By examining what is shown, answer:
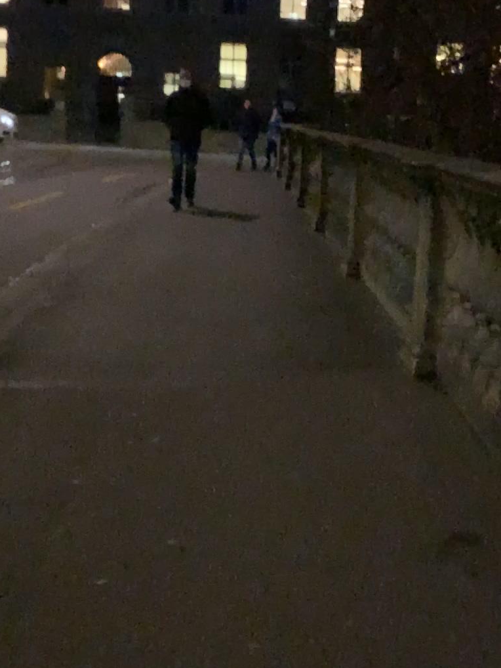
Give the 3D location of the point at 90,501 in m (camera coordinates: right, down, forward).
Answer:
(-0.52, 0.55, 3.55)

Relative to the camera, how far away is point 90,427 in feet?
14.2

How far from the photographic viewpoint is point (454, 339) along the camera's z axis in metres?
4.79

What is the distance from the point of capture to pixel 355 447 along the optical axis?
4.08m

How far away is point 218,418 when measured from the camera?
445 cm

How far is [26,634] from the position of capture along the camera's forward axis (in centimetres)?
269

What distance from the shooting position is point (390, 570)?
3.04 metres

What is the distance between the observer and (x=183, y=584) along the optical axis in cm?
296

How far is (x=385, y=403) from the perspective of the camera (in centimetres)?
464

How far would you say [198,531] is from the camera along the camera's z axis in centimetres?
332
